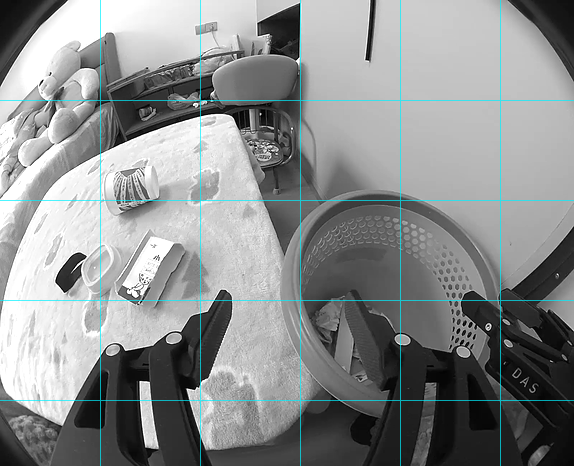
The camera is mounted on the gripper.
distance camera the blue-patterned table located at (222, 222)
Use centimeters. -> 26.1
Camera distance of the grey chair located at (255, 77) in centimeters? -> 67.0
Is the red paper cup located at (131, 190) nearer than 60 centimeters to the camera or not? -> Yes
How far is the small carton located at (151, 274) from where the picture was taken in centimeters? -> 18.6
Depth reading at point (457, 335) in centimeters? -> 21.0
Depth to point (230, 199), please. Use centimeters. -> 28.7
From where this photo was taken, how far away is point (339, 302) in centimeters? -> 38.3
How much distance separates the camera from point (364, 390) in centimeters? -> 12.1
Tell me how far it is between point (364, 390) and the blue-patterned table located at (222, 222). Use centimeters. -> 23.1
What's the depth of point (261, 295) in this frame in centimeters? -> 20.4
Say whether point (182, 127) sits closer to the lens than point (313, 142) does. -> Yes
